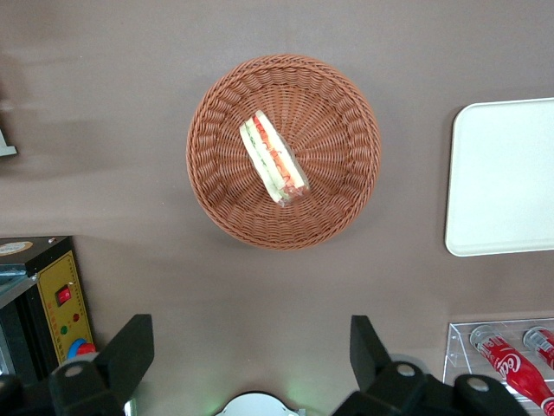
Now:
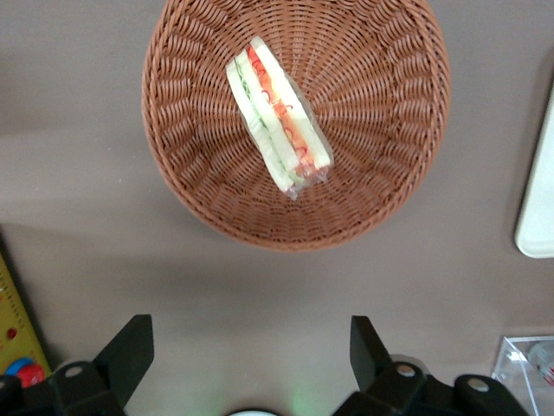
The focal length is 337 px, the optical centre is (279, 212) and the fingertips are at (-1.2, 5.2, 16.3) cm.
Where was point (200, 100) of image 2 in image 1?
[221, 148]
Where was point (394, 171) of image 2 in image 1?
[351, 193]
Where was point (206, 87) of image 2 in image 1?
[226, 140]
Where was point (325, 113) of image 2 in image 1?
[304, 156]
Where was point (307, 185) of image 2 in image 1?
[291, 199]
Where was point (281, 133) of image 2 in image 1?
[274, 167]
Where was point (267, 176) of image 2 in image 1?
[266, 198]
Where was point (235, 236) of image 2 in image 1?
[243, 239]
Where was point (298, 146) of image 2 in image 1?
[284, 175]
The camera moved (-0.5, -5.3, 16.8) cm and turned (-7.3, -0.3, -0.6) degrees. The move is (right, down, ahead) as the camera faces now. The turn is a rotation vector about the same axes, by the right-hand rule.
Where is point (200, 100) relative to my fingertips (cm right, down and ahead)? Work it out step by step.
Match in image 1: (221, 148)
Lens distortion: small
With the camera's turn undone = (221, 148) rotated by (7.3, 0.3, 0.6) degrees = (222, 102)
Parallax in x = 222 - 200 = 22 px
Pixels from centre = 222 - 279 = -57 px
Depth = (focal length · move right - pixels from centre · move ahead) / parallax = (337 · (-0.5) - (-57) · 16.8) / 22 = (-168.5 - (-957.6)) / 22 = 789.1 / 22 = 35.9 cm
Right of the camera = (x - centre x) · depth / focal length = (200 - 279) · 35.9 / 337 = -8.4 cm
Down from the camera = (y - centre y) · depth / focal length = (100 - 212) · 35.9 / 337 = -11.9 cm
Offset = (right, down, depth) - fingertips = (-8.4, -11.9, 35.9) - (-1.2, 5.2, 16.3) = (-7.2, -17.1, 19.6) cm
Is that point where the fingertips would close? no
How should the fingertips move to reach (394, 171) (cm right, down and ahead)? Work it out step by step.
Match in image 1: (351, 193)
Lens distortion: small
With the camera's turn undone = (351, 193) rotated by (7.3, 0.3, 0.6) degrees = (354, 150)
Parallax in x = 354 - 394 = -40 px
Pixels from centre = 354 - 279 = 75 px
Depth = (focal length · move right - pixels from centre · move ahead) / parallax = (337 · (-0.5) - 75 · 16.8) / (-40) = (-168.5 - 1260) / (-40) = -1428.5 / (-40) = 35.7 cm
Right of the camera = (x - centre x) · depth / focal length = (394 - 279) · 35.7 / 337 = 12.2 cm
Down from the camera = (y - centre y) · depth / focal length = (171 - 212) · 35.7 / 337 = -4.3 cm
Offset = (right, down, depth) - fingertips = (12.2, -4.3, 35.7) - (-1.2, 5.2, 16.3) = (13.4, -9.5, 19.4) cm
Is that point where the fingertips would close? no
